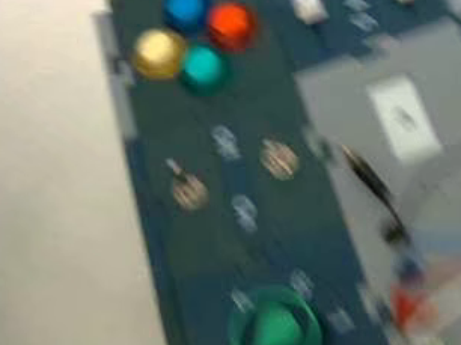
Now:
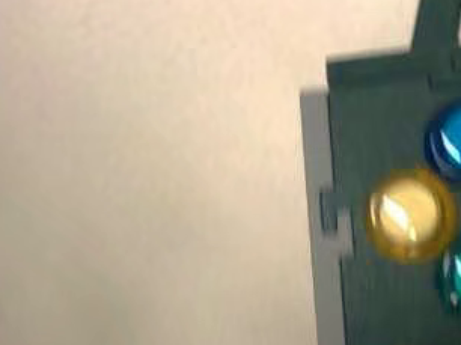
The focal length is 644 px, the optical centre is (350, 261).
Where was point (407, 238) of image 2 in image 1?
[158, 63]
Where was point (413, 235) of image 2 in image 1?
[161, 61]
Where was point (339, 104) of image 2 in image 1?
[114, 14]
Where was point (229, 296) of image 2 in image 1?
[90, 193]
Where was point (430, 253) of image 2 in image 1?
[172, 68]
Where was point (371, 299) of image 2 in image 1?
[146, 101]
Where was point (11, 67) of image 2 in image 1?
out of view
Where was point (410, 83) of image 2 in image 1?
out of view
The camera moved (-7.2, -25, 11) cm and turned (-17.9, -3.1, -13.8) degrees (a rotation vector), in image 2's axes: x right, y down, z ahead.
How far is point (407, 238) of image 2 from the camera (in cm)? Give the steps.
In image 1: (158, 63)
Lens distortion: small
Corrected for the turn = (158, 63) rotated by (17.9, 3.1, 13.8) degrees = (253, -229)
Parallax in y = -229 - 238 = -467 px
Pixels from centre = -229 - 261 = -490 px
Depth = (focal length * move down - pixels from centre * move ahead) / parallax = (644 * (-25) - (-490) * 11) / (-467) = (-16100 - (-5390)) / (-467) = -10710 / (-467) = 22.9 cm
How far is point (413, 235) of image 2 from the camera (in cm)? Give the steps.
In image 1: (161, 61)
Lens distortion: small
Corrected for the turn = (161, 61) rotated by (17.9, 3.1, 13.8) degrees = (257, -231)
Parallax in y = -231 - 235 = -466 px
Pixels from centre = -231 - 261 = -492 px
Depth = (focal length * move down - pixels from centre * move ahead) / parallax = (644 * (-25) - (-492) * 11) / (-466) = (-16100 - (-5412)) / (-466) = -10688 / (-466) = 22.9 cm
